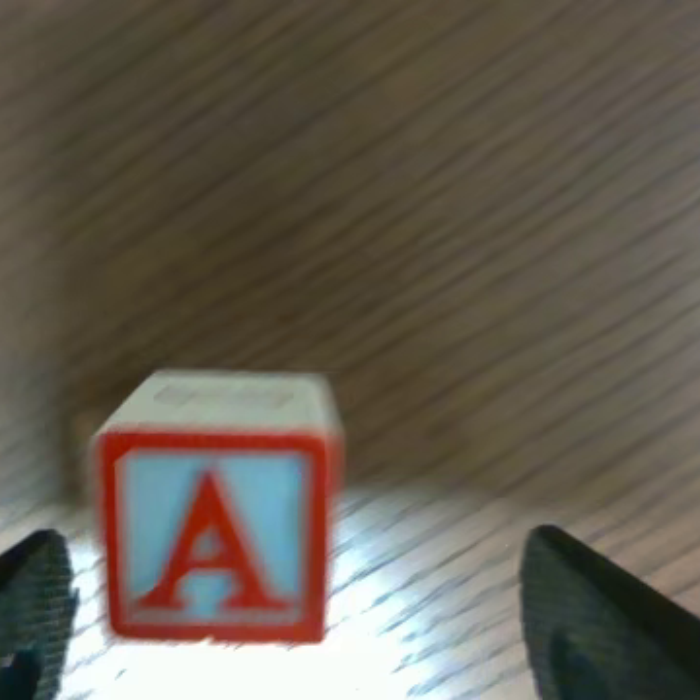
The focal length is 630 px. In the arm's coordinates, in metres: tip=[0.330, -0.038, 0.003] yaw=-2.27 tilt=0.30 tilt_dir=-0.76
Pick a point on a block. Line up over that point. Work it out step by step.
Block: pixel (218, 444)
Going straight down, the gripper lands at: (286, 578)
Offset right in the picture ≈ -0.008 m
Offset up in the picture ≈ 0.025 m
Picture right, in the arm's axes = (cos(yaw), sin(yaw)) = (cos(-2.27), sin(-2.27)) = (-0.644, -0.765)
Picture up, in the arm's axes = (-sin(yaw), cos(yaw)) = (0.765, -0.644)
Move = offset right · picture right + offset up · picture up = -0.008 · (-0.644, -0.765) + 0.025 · (0.765, -0.644) = (0.024, -0.010) m
Goal = tip + move = (0.330, -0.038) + (0.024, -0.010) = (0.354, -0.048) m
Length of the move = √(0.024² + (-0.010)²) = 0.026 m
Lined up to begin with (within 0.02 m)? 0.026 ≥ 0.02, so no
